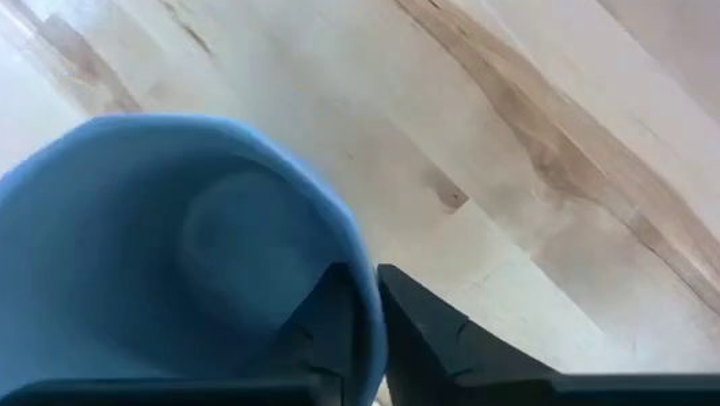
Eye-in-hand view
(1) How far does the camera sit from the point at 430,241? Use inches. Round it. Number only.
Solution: 7
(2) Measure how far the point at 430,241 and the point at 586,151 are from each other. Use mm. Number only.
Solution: 72
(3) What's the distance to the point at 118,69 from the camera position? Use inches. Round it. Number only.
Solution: 7
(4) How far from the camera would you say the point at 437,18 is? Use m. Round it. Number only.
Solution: 0.18
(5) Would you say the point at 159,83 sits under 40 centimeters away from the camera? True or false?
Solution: True.
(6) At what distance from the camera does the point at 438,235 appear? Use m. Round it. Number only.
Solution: 0.19
